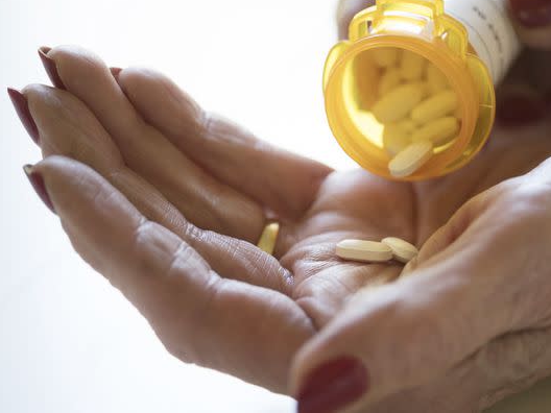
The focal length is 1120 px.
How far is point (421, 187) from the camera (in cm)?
30.9
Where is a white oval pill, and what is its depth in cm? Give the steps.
Location: (363, 250)
Opposite edges: (336, 248), (392, 253)
Span in pixels = √((392 − 336)² + (253 − 248)²) = 56 px
Actual span ≈ 1.4 cm
Depth = focal length × actual span / span in pixels = 1120 × 1.4 / 56 = 28.0 cm
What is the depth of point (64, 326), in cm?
29.5
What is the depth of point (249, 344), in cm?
22.6
